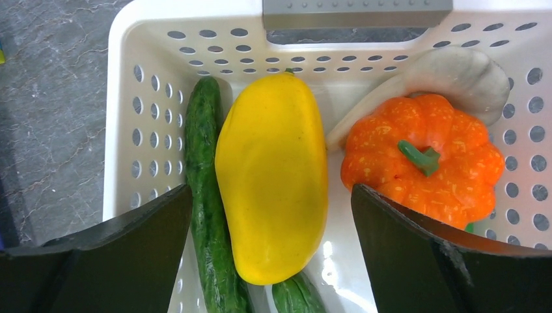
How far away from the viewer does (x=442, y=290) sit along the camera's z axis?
0.070 metres

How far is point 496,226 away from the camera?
0.170m

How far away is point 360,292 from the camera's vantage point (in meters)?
0.193

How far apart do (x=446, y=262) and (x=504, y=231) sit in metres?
0.138

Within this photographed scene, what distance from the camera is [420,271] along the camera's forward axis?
0.262 ft

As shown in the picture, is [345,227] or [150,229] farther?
[345,227]

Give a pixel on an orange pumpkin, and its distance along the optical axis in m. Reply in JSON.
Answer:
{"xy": [422, 156], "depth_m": 0.137}

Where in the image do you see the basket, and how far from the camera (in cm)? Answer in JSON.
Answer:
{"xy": [124, 98], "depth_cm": 11.8}

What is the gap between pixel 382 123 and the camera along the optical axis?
0.485 feet

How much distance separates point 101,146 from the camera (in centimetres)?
20.2

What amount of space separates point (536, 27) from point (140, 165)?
0.640 ft

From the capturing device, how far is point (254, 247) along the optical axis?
0.149m

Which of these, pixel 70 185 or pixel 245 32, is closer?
pixel 245 32

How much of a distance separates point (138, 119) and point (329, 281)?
6.20 inches

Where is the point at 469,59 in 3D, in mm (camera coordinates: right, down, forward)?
(99, -50, 141)

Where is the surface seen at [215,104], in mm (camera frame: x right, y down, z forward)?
(-37, -33, 175)

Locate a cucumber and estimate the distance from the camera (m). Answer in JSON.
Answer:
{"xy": [205, 163], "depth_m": 0.170}

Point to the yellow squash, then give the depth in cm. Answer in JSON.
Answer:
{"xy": [273, 176], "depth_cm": 14.7}

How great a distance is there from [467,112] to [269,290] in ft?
0.527

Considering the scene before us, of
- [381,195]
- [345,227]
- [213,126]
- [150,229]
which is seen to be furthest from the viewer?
[345,227]

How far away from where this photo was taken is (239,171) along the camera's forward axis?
15.1cm
